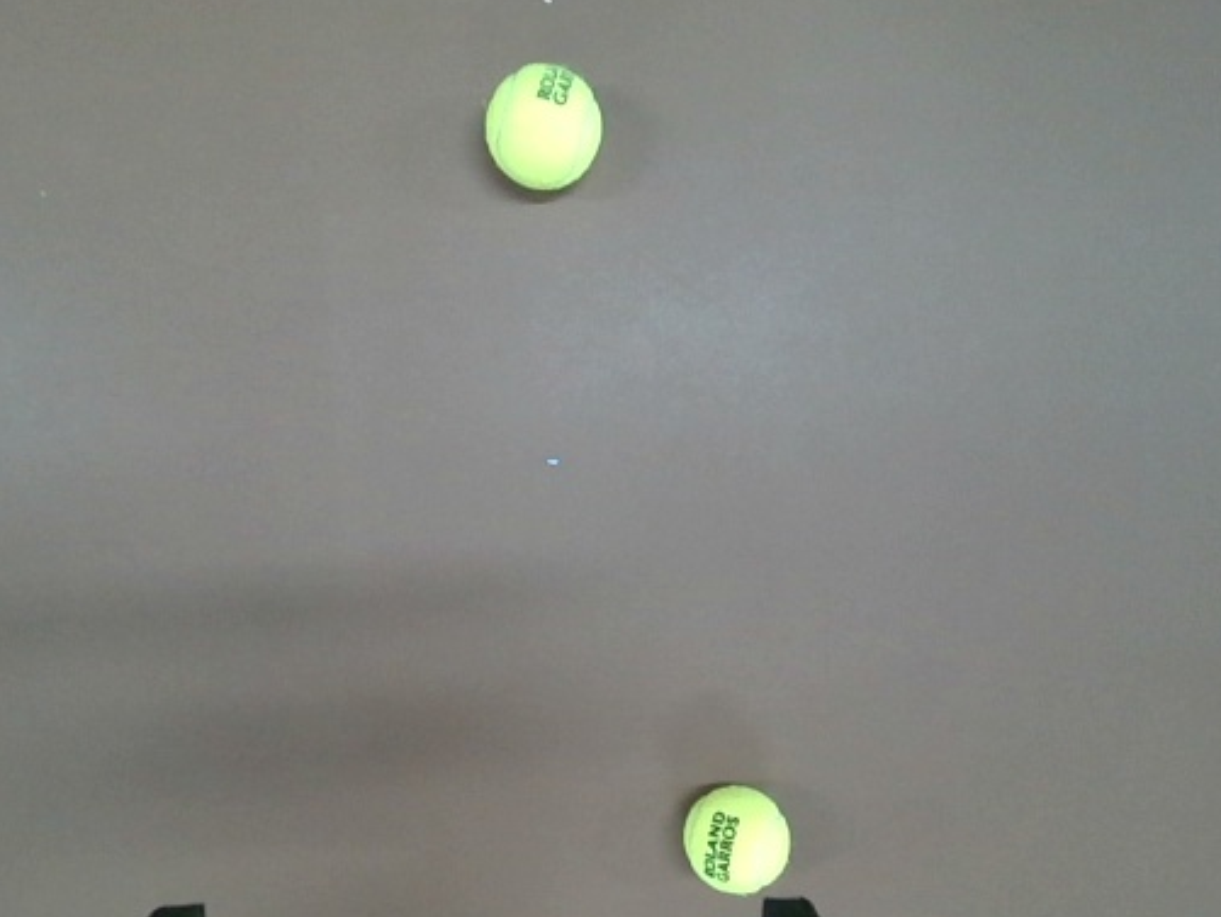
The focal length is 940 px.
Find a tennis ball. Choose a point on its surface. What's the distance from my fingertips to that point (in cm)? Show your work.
Where the fingertips would meet: at (486, 915), depth ≈ 16.4 cm
Tennis ball: at (546, 117), depth ≈ 53.3 cm
Forward = object depth - fingertip depth = 53.3 - 16.4 = 36.9 cm
Right of the fingertips ≈ 1.0 cm
Down from the fingertips ≈ -31.9 cm
Straight-line distance = sqrt(forward^2 + right^2 + down^2) = sqrt(36.9^2 + 1.0^2 + (-31.9)^2) = 48.8 cm
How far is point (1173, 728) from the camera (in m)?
0.64
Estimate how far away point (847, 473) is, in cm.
61.7
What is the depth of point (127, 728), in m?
0.64
